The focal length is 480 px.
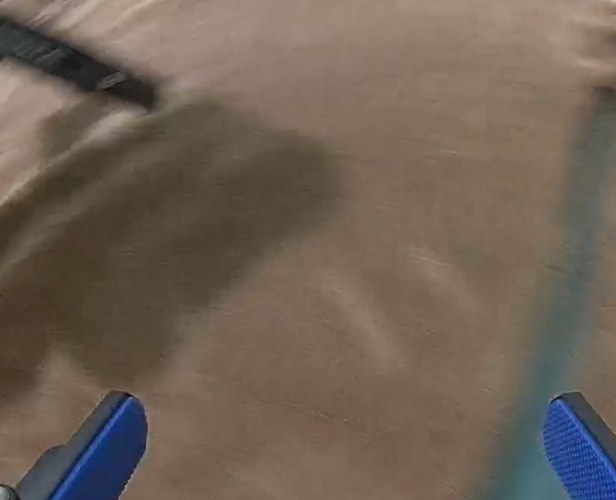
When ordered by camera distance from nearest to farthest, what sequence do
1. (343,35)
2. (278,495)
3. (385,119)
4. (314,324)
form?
1. (278,495)
2. (314,324)
3. (385,119)
4. (343,35)

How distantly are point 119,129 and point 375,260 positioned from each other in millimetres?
171

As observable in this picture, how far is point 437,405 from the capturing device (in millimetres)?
153

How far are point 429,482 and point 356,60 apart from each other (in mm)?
221

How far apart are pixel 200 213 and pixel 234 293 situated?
0.046m

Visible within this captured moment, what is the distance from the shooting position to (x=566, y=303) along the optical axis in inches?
6.41

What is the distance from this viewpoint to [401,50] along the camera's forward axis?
26.4 centimetres

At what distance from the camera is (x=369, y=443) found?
150mm

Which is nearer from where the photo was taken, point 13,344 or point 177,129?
point 13,344

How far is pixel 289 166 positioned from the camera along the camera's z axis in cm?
22.1

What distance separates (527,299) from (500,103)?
111 mm

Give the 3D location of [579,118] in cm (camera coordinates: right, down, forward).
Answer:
(13.5, -6.7, 21.1)

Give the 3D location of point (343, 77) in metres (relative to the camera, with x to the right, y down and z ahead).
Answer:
(0.019, -0.095, 0.255)

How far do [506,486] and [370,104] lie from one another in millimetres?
186

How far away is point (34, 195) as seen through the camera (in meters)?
0.239

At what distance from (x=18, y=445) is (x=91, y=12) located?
15.78 inches

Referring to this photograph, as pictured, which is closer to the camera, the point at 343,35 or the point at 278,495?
the point at 278,495

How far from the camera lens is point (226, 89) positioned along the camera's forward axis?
26.5 cm

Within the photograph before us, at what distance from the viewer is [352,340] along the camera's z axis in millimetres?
170

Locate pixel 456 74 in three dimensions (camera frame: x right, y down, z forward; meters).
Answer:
(0.079, -0.096, 0.244)

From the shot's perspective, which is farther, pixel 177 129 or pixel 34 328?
pixel 177 129

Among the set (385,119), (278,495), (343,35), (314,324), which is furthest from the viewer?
(343,35)

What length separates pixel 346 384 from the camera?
162mm
